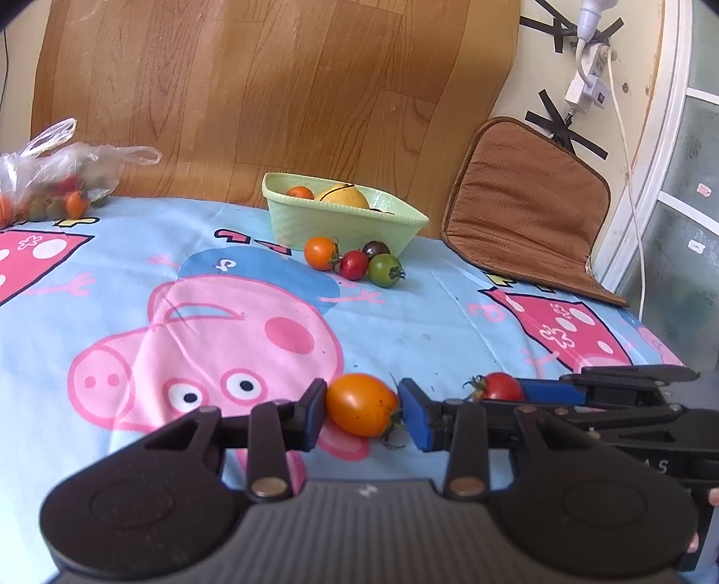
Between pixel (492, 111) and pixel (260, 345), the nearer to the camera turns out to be pixel (260, 345).
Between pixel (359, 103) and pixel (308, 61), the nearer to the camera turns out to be pixel (308, 61).
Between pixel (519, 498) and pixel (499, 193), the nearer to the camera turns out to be pixel (519, 498).
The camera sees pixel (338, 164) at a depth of 17.2 inches.
